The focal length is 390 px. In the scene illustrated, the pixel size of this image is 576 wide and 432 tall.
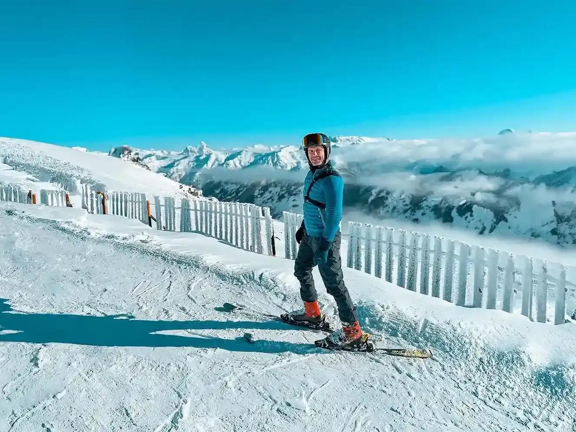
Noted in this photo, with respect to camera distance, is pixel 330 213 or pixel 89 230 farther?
pixel 89 230

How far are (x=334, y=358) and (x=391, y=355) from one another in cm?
59

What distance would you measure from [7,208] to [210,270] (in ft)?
40.0

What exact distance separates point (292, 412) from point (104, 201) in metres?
15.4

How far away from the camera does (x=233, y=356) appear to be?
151 inches

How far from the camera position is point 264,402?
3124mm

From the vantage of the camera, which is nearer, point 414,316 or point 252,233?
point 414,316

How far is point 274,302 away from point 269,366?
5.94 ft

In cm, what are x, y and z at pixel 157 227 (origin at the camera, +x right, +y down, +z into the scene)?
(-448, 38, 1339)

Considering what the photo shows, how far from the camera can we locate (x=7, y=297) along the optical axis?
543cm

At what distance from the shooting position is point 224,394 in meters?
3.20

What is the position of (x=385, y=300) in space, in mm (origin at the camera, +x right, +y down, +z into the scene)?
(1313, 1137, 5228)

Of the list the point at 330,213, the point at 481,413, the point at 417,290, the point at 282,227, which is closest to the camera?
the point at 481,413

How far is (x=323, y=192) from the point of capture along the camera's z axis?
3937mm

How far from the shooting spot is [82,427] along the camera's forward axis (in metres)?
2.82

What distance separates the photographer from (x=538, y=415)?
3061 millimetres

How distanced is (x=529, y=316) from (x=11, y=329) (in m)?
6.62

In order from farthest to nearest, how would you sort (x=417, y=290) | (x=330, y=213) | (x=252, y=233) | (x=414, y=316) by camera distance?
(x=252, y=233) > (x=417, y=290) > (x=414, y=316) > (x=330, y=213)

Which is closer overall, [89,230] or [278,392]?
[278,392]

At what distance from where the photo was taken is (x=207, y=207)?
11.8 metres

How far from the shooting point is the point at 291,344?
4128 mm

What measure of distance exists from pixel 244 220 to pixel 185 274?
13.0ft

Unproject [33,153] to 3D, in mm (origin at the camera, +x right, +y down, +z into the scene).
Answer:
(-24268, -5935, 37309)
